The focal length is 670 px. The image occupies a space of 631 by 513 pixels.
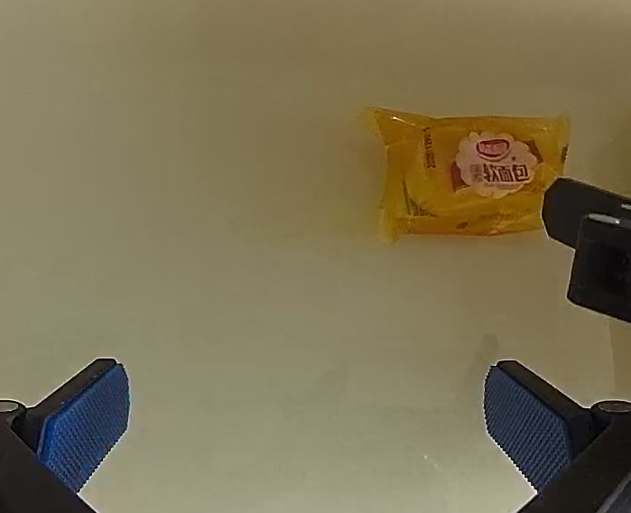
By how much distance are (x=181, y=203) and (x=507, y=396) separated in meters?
0.21

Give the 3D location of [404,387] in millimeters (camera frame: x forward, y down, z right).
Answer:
(298, 60, 40)

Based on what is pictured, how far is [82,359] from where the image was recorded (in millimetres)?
271

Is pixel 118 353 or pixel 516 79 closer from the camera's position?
pixel 118 353

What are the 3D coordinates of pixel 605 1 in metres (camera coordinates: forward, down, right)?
(0.408, -0.173, 0.201)

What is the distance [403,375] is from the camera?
0.30 metres

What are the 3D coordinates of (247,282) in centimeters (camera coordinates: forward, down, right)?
(29.7, 1.1, -3.0)

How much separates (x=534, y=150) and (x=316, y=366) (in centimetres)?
14.4

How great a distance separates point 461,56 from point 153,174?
0.18 meters

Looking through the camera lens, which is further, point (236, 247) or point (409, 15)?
point (409, 15)

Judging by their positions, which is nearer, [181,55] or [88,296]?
[88,296]

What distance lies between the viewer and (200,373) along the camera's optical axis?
28.1 centimetres

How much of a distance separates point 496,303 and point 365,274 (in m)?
0.07

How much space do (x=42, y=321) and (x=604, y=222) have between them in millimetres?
226

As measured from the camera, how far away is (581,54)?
38.6cm

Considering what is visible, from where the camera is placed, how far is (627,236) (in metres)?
0.14

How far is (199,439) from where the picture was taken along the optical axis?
0.894 ft

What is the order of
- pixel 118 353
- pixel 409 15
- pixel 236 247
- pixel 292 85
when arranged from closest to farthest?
1. pixel 118 353
2. pixel 236 247
3. pixel 292 85
4. pixel 409 15

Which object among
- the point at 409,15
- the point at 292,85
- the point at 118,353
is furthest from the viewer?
the point at 409,15

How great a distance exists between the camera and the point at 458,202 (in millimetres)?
299

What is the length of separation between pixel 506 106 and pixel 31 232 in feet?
0.85

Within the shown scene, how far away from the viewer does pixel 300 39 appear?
0.34 metres

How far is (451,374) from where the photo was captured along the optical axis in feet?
1.00
